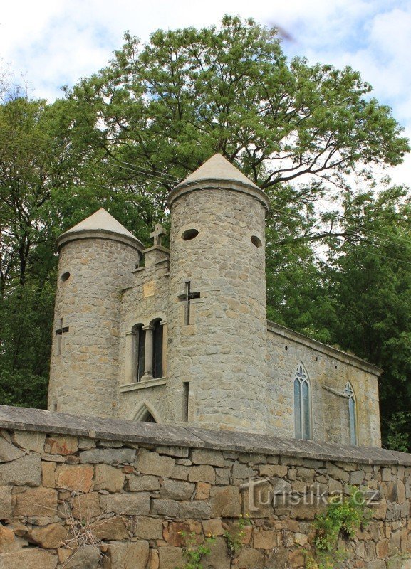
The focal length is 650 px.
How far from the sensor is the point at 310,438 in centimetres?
1753

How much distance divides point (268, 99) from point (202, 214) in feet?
32.1

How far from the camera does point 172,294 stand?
15.5 m

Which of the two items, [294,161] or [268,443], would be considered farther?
[294,161]

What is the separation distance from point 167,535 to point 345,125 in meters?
19.1

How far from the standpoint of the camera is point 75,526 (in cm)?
505

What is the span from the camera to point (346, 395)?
1864 centimetres

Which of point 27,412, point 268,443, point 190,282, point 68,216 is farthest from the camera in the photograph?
point 68,216

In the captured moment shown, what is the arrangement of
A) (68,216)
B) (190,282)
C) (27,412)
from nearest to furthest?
1. (27,412)
2. (190,282)
3. (68,216)

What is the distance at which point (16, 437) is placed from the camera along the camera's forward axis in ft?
16.0

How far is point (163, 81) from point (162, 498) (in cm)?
2079

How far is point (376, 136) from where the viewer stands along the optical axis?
76.5 ft

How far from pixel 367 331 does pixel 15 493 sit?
2378 centimetres

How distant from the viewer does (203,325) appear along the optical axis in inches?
574

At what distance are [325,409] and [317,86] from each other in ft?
39.5

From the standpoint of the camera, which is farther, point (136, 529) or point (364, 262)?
point (364, 262)

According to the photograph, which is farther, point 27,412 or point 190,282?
point 190,282

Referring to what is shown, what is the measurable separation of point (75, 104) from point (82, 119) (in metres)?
0.65

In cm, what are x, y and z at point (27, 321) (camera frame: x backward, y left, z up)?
(-2191, 604, -124)

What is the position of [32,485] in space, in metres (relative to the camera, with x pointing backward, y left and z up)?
(-4.91, 1.32, -1.53)

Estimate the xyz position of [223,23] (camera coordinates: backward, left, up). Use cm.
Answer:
(-2436, -67, 985)

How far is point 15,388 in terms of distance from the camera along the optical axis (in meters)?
20.5

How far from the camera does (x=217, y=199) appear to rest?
614 inches
